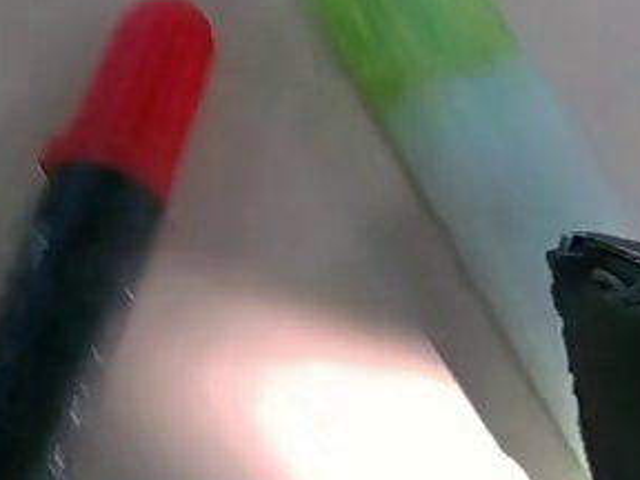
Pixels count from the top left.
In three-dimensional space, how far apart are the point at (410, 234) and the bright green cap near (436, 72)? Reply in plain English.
I'd say 2.7 cm.
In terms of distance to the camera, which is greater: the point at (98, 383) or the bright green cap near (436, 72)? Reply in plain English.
The bright green cap near (436, 72), by depth.
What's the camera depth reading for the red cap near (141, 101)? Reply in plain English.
About 12.5 cm.
